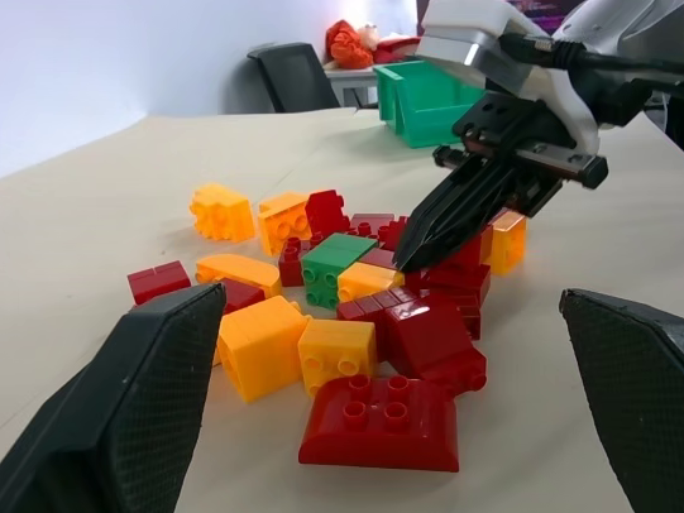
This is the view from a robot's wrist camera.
The point at [392, 269] appears at a camera distance of 26.0 centimetres.
Seen from the camera, the point at [414, 459] lies at a depth of 17.8 centimetres.
From the lens, the point at [180, 363] is about 7.7 centimetres away.
Weighing the point at [445, 370] against the point at [306, 272] for camera distance, the nearer is the point at [445, 370].
